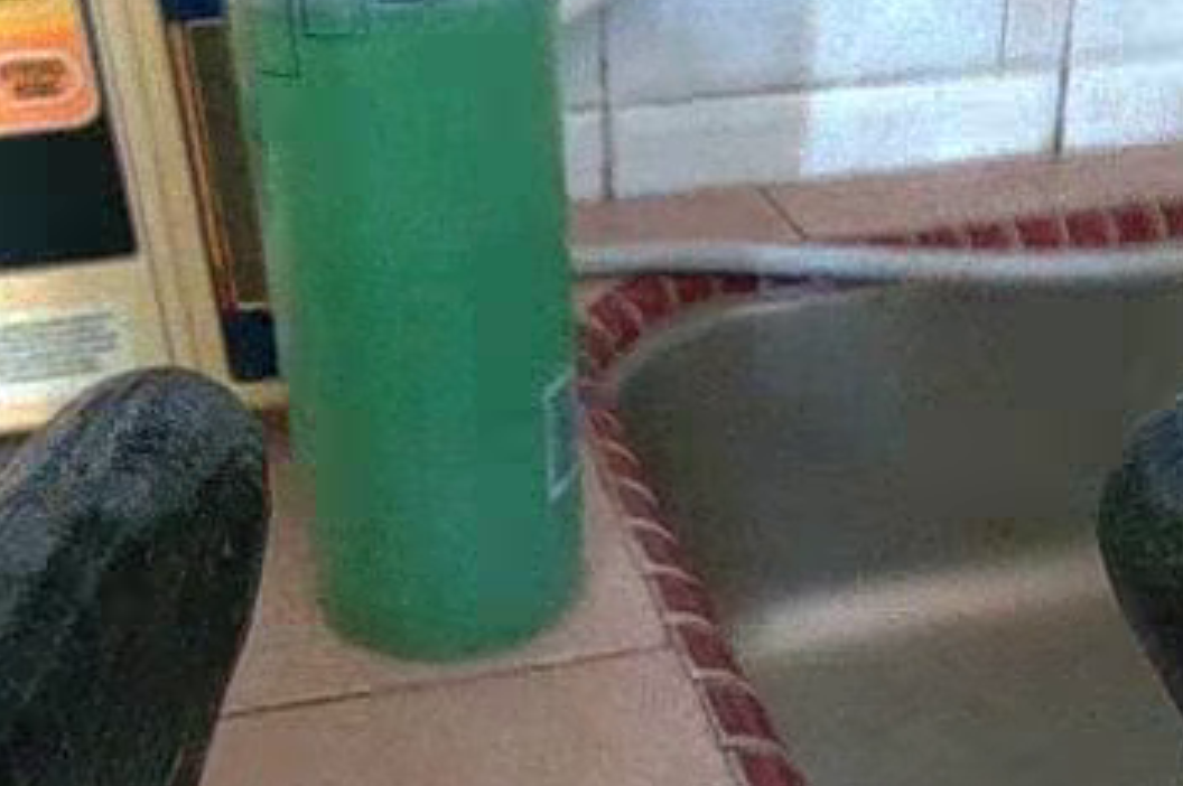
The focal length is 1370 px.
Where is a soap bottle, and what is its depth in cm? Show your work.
Position in the image: (411, 320)
Edge pixels: (239, 109), (561, 99)
Span in pixels = √((561 - 239)² + (109 - 99)²) = 322 px
Physical span ≈ 5.5 cm
Distance = focal length × physical span / span in pixels = 1370 × 5.5 / 322 = 23.4 cm
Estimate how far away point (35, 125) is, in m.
0.28
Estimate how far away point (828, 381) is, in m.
0.46
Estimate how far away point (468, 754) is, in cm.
25.2
